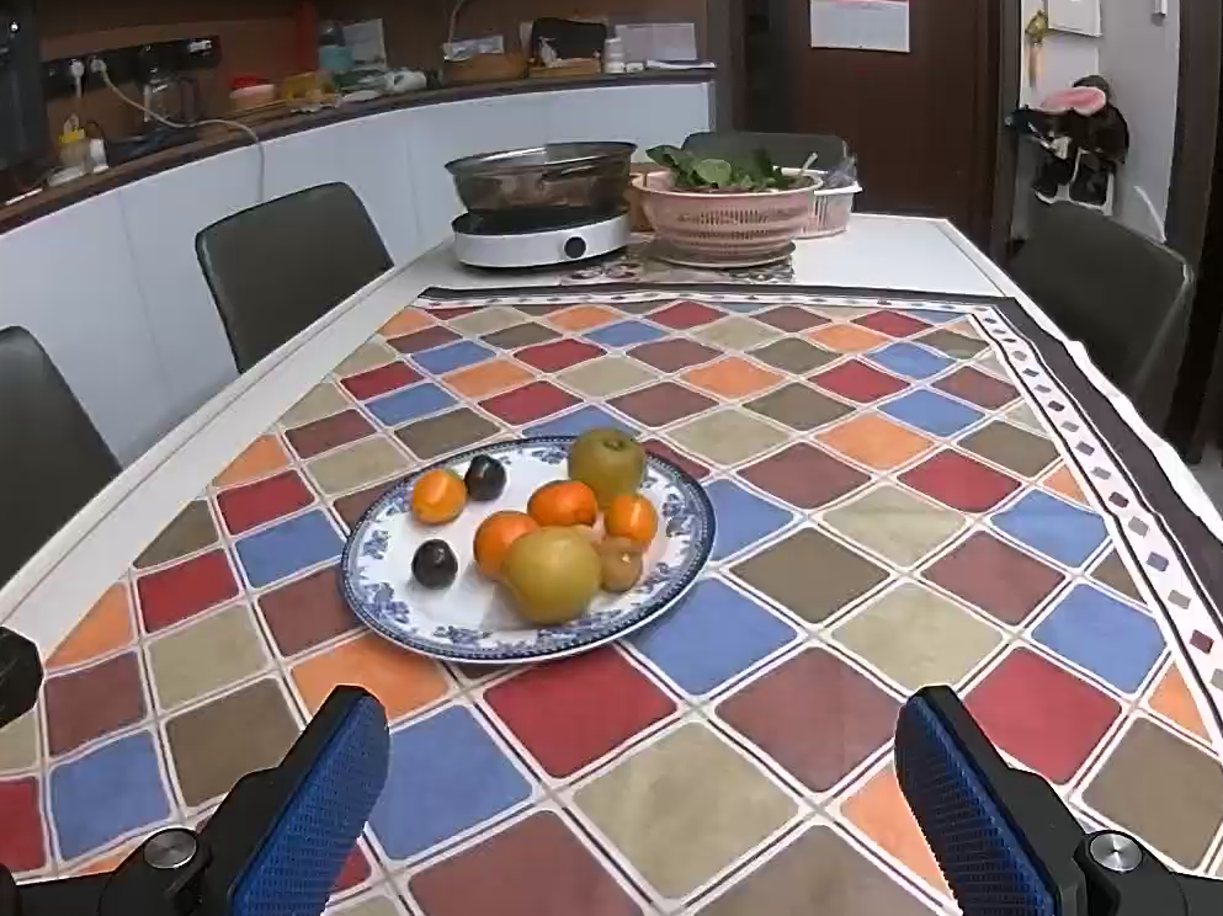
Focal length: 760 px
Width across the yellow fruit at pixel <552, 570>, please. 4.6 cm.
